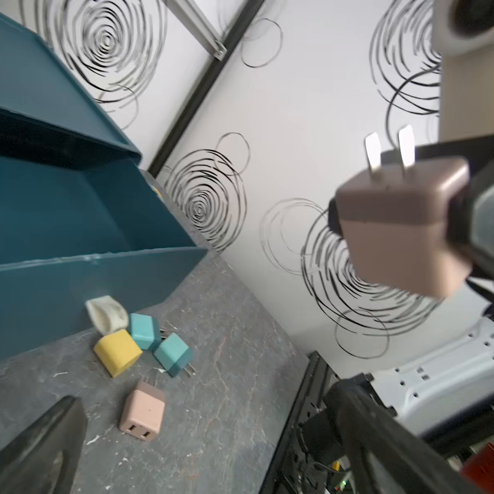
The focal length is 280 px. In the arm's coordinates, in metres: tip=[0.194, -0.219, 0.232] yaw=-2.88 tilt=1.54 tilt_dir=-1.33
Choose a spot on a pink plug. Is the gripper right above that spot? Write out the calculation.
Pink plug: pixel (401, 222)
Where the gripper would land: below the image
Error right in the image ≈ 0.029 m
Error up in the image ≈ 0.037 m
Image right, in the arm's axes = (cos(yaw), sin(yaw)) = (cos(-2.88), sin(-2.88)) = (-0.966, -0.259)
Image up, in the arm's axes = (-sin(yaw), cos(yaw)) = (0.259, -0.966)
Move = error right · image right + error up · image up = 0.029 · (-0.966, -0.259) + 0.037 · (0.259, -0.966) = (-0.018, -0.043) m
Target = tip + move = (0.194, -0.219) + (-0.018, -0.043) = (0.176, -0.262) m
Distance to move = √((-0.018)² + (-0.043)²) = 0.047 m
Lined up (within 0.02 m)? 0.047 ≥ 0.02, so no
